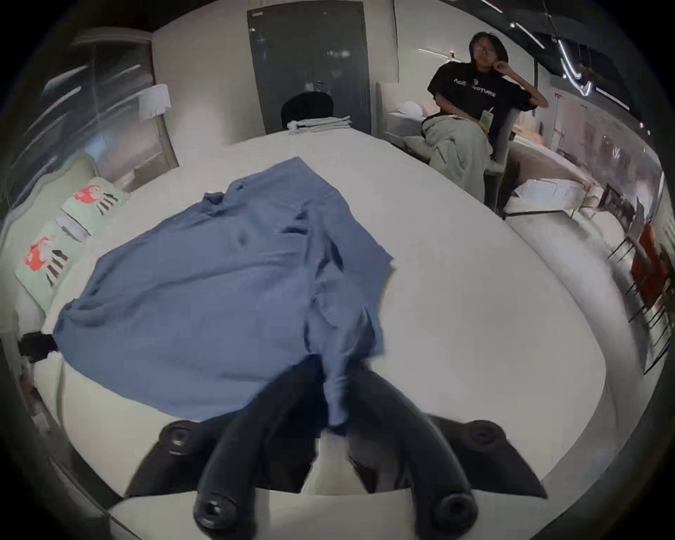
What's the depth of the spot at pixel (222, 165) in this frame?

551 millimetres.

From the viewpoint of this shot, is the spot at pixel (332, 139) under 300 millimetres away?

No.

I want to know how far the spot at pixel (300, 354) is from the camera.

130 millimetres.

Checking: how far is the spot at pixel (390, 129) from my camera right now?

2101 millimetres.

